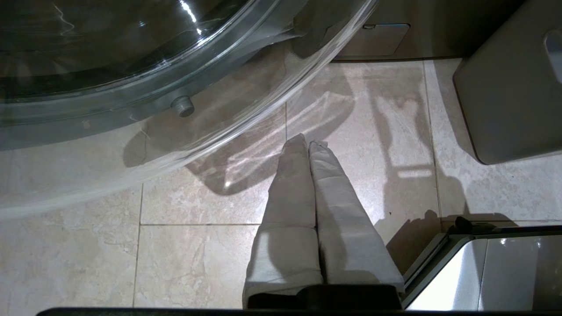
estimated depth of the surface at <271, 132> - 26 in
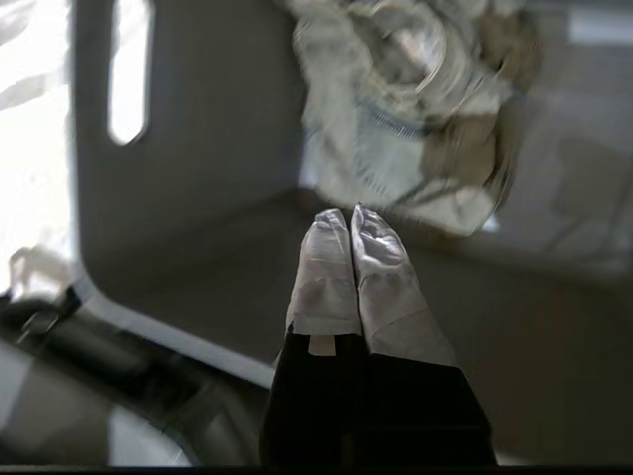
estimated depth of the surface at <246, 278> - 11 in
